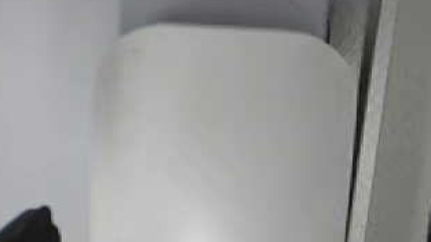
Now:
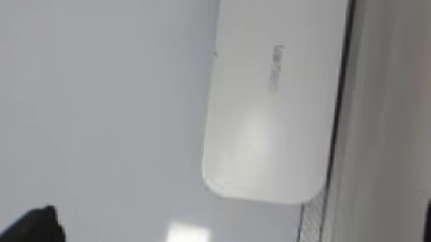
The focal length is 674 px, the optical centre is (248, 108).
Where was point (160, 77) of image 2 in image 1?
out of view
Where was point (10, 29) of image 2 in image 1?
out of view
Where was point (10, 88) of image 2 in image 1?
out of view
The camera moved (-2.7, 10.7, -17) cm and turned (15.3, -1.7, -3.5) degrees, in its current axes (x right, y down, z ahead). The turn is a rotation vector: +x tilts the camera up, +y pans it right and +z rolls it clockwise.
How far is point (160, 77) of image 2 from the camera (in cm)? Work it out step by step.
In image 1: out of view, so can't triangulate
Depth ≈ 36.1 cm
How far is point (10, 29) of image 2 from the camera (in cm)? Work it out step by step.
In image 1: out of view, so can't triangulate
Depth ≈ 36.4 cm
